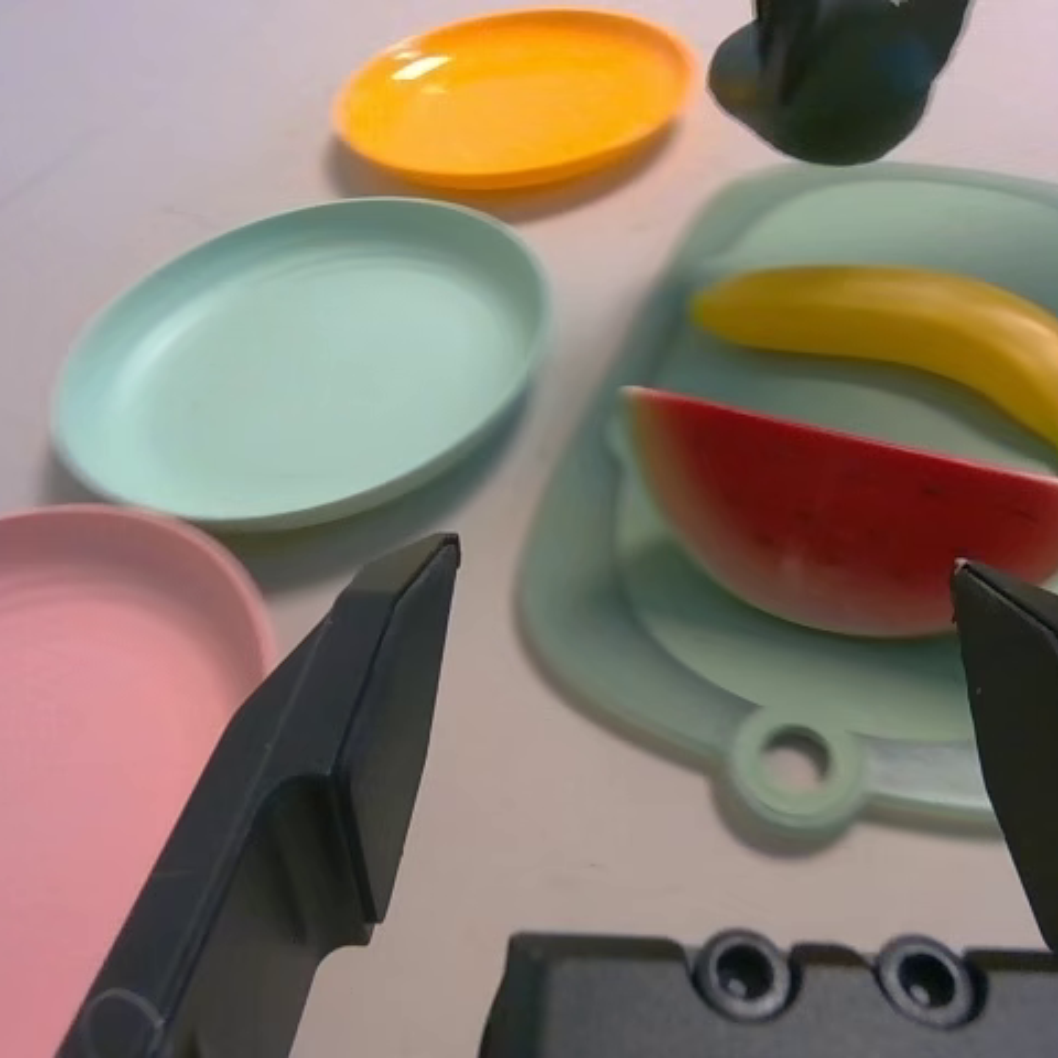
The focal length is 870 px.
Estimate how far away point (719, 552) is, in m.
0.254
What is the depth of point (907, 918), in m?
0.213
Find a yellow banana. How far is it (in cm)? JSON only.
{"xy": [964, 329], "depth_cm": 32.4}
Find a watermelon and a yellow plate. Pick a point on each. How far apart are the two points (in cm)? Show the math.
Watermelon: at (836, 530), depth ≈ 23.9 cm
Yellow plate: at (512, 98), depth ≈ 53.0 cm
Gap across the image ≈ 29.6 cm
Depth gap = 53.0 − 23.9 = 29.1 cm
Straight-line distance = √(gap across the image² + depth gap²) = √(29.6² + 29.1²) = 41.5 cm
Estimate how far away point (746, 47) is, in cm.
31.9
